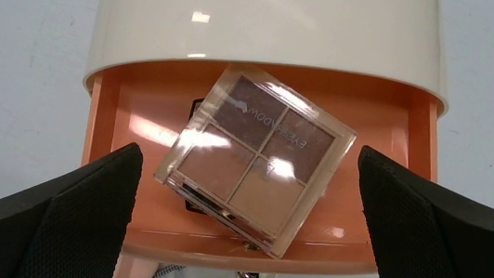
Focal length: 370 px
1. L/R offset to the square compact at (256, 156) from the tips?
It comes to 3 millimetres to the right.
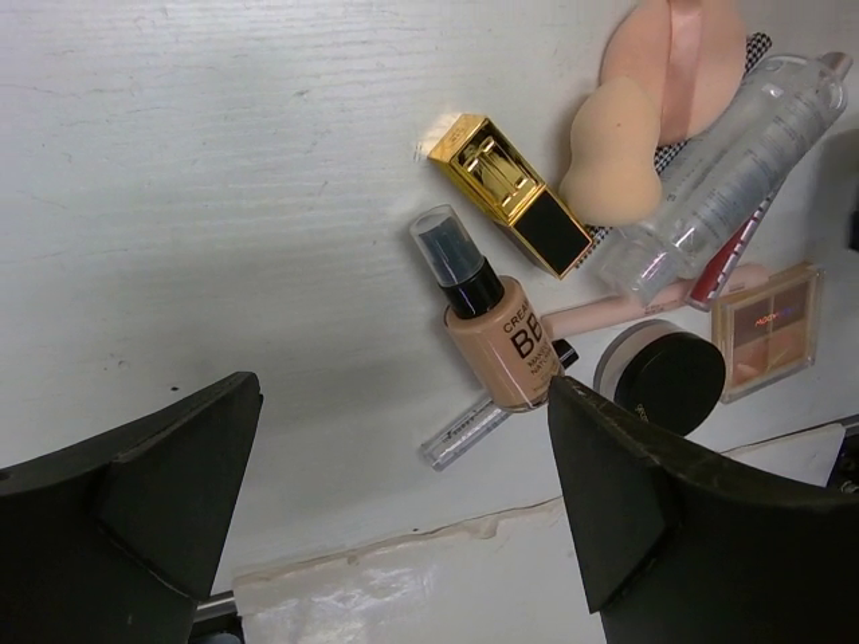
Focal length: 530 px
2. L/R offset to the foundation bottle at (493, 325) from the tips?
It comes to 34 millimetres to the right.
